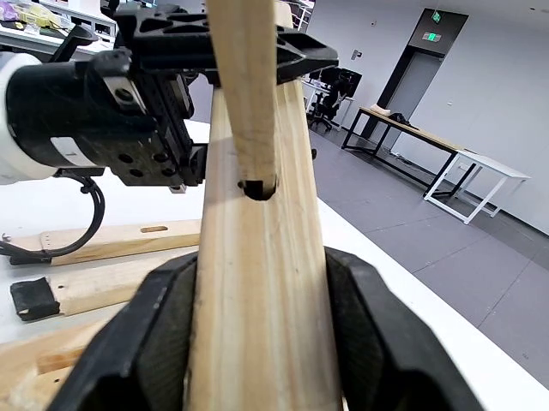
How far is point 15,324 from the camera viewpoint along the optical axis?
21.0cm

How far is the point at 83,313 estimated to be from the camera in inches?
9.23

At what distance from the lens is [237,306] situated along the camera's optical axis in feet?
0.257

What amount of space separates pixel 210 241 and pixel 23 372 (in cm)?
18.6

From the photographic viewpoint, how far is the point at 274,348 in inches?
2.88

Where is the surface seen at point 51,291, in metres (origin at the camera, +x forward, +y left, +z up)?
(0.227, 0.192, -0.057)

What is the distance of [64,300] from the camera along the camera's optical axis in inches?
8.92

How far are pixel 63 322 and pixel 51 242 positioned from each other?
0.278 ft

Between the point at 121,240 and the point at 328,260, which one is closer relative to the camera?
the point at 328,260

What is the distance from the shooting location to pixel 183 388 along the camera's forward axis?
70 mm

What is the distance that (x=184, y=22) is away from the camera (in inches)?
4.42

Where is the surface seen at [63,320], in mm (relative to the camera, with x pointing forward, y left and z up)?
(225, 180, -81)

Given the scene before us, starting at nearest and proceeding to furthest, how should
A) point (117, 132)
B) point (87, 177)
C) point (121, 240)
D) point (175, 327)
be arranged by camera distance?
point (175, 327) → point (117, 132) → point (87, 177) → point (121, 240)

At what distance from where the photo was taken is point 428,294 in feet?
1.365

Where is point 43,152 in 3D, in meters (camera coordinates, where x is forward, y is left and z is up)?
(0.146, 0.128, 0.042)

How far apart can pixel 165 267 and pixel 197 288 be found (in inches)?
0.45

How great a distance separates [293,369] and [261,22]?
82 mm

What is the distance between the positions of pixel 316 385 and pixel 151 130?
13.3 centimetres

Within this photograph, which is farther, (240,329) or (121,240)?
(121,240)

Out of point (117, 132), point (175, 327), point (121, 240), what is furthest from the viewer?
point (121, 240)

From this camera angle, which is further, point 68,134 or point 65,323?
point 65,323

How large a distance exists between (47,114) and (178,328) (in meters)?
0.139

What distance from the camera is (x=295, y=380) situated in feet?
0.230
